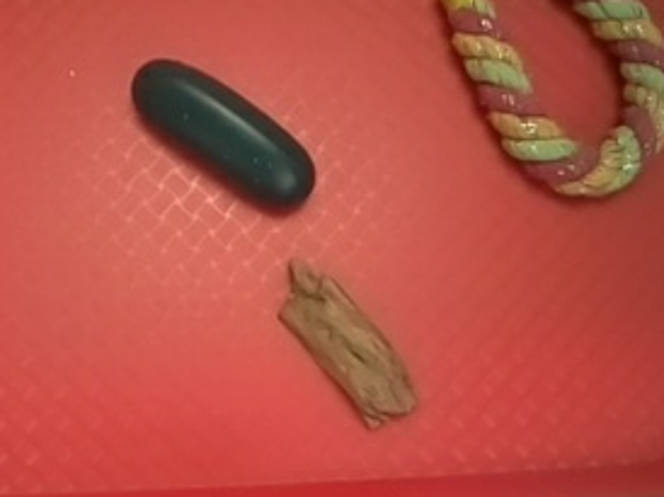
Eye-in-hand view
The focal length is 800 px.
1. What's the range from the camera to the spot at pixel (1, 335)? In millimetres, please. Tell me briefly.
The camera is 270 mm from the spot at pixel (1, 335).
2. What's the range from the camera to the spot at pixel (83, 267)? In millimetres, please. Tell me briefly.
The camera is 278 mm from the spot at pixel (83, 267).
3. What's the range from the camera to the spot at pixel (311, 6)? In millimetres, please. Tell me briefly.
The camera is 307 mm from the spot at pixel (311, 6).
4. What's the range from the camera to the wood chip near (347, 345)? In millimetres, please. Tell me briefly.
The camera is 278 mm from the wood chip near (347, 345).
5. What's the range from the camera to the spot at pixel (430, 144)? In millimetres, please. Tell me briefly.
The camera is 304 mm from the spot at pixel (430, 144).
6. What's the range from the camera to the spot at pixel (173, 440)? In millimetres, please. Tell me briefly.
The camera is 273 mm from the spot at pixel (173, 440).
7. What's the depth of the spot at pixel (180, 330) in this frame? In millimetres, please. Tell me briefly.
Looks like 279 mm.
